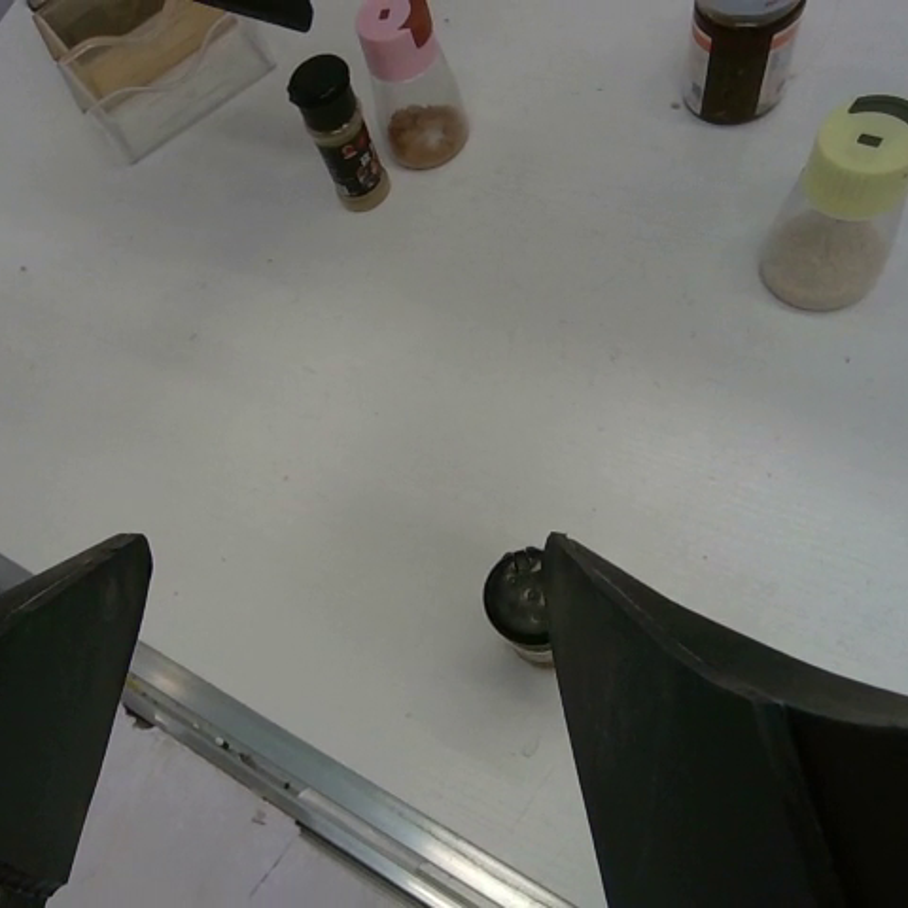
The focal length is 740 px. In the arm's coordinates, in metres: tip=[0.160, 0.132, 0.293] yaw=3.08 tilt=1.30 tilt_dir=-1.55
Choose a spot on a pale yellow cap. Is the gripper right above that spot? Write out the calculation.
Pale yellow cap: at (873, 142)
Where the gripper would land: (514, 694)
Offset right in the image ≈ 0.192 m
Offset up in the image ≈ 0.228 m
Image right, in the arm's axes = (cos(yaw), sin(yaw)) = (cos(3.08), sin(3.08)) = (-0.998, 0.062)
Image up, in the arm's axes = (-sin(yaw), cos(yaw)) = (-0.062, -0.998)
Move = offset right × image right + offset up × image up = 0.192 × (-0.998, 0.062) + 0.228 × (-0.062, -0.998) = (-0.206, -0.216) m
Goal = tip + move = (0.160, 0.132) + (-0.206, -0.216) = (-0.046, -0.084) m
Distance to move = √((-0.206)² + (-0.216)²) = 0.298 m
Lined up (within 0.02 m)? 0.298 ≥ 0.02, so no
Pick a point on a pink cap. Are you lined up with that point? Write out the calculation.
Pink cap: at (398, 38)
Where the gripper would land: (514, 694)
Offset right in the image ≈ -0.033 m
Offset up in the image ≈ 0.377 m
Image right, in the arm's axes = (cos(yaw), sin(yaw)) = (cos(3.08), sin(3.08)) = (-0.998, 0.062)
Image up, in the arm's axes = (-sin(yaw), cos(yaw)) = (-0.062, -0.998)
Move = offset right × image right + offset up × image up = -0.033 × (-0.998, 0.062) + 0.377 × (-0.062, -0.998) = (0.010, -0.378) m
Goal = tip + move = (0.160, 0.132) + (0.010, -0.378) = (0.170, -0.246) m
Distance to move = √(0.010² + (-0.378)²) = 0.378 m
Lined up (within 0.02 m)? 0.378 ≥ 0.02, so no
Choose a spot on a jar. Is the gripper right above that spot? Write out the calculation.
Jar: at (825, 250)
Where the gripper would land: (514, 694)
Offset right in the image ≈ 0.182 m
Offset up in the image ≈ 0.215 m
Image right, in the arm's axes = (cos(yaw), sin(yaw)) = (cos(3.08), sin(3.08)) = (-0.998, 0.062)
Image up, in the arm's axes = (-sin(yaw), cos(yaw)) = (-0.062, -0.998)
Move = offset right × image right + offset up × image up = 0.182 × (-0.998, 0.062) + 0.215 × (-0.062, -0.998) = (-0.195, -0.203) m
Goal = tip + move = (0.160, 0.132) + (-0.195, -0.203) = (-0.035, -0.071) m
Distance to move = √((-0.195)² + (-0.203)²) = 0.281 m
Lined up (within 0.02 m)? 0.281 ≥ 0.02, so no
